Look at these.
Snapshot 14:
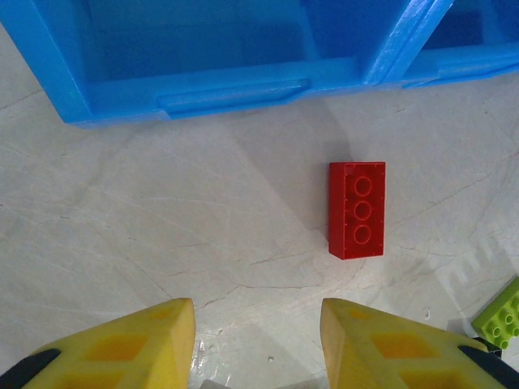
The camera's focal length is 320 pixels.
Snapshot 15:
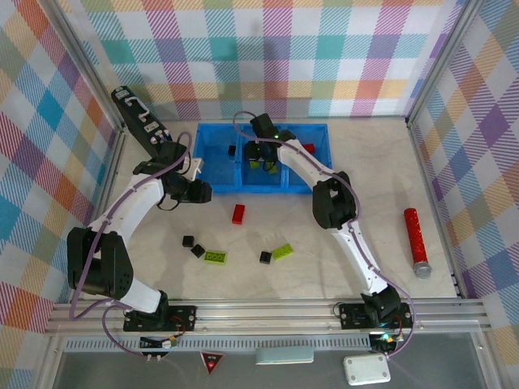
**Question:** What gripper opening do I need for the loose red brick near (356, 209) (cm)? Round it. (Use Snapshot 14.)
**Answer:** About 4 cm

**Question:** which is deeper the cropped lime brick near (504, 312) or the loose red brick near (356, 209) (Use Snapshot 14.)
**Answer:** The cropped lime brick

